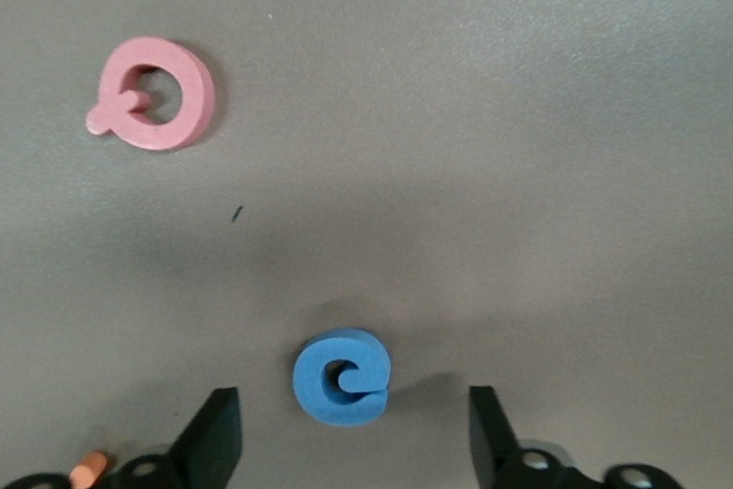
The blue letter has a width of 3.1 cm.
The estimated depth of the blue letter from the camera is 16.3 cm.
